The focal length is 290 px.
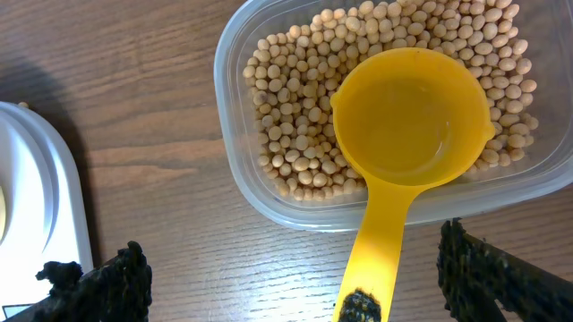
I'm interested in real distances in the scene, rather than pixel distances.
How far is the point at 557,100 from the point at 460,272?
4.27 inches

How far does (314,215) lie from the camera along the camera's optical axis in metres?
0.141

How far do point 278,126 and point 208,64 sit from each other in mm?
100

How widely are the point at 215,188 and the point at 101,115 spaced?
0.114 metres

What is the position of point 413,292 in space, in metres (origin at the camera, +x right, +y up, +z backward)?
(0.089, -0.091, -0.197)

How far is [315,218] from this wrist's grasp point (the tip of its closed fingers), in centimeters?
4.9

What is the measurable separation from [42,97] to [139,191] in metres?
0.120

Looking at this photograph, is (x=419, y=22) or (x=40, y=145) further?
(x=40, y=145)

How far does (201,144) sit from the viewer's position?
22.1cm

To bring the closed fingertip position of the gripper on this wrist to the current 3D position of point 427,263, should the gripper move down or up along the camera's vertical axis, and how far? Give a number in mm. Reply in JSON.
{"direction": "down", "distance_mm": 36}

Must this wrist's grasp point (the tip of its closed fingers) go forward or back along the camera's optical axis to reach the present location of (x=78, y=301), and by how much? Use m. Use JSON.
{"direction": "back", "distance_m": 0.026}

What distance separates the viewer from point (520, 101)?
0.141 meters

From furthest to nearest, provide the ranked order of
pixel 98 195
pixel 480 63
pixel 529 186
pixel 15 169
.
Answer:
1. pixel 98 195
2. pixel 15 169
3. pixel 480 63
4. pixel 529 186

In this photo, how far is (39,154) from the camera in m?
0.208

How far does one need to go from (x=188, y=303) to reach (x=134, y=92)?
17.1cm

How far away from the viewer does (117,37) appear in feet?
0.759

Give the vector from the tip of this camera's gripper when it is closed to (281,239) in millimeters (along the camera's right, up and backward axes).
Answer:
(-1, -23, -117)

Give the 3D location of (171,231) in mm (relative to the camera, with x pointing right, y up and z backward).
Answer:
(-87, -56, -226)

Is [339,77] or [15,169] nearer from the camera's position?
[339,77]

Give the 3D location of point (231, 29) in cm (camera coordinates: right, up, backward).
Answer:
(-2.5, 6.2, -13.9)

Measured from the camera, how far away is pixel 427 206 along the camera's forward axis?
0.130 metres

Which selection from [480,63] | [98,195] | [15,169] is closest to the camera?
[480,63]

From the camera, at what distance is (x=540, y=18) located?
130 millimetres

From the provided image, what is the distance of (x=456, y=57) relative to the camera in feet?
0.487

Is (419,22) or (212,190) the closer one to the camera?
(419,22)

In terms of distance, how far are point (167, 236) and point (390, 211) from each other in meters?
0.176

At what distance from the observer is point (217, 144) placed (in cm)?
21.8
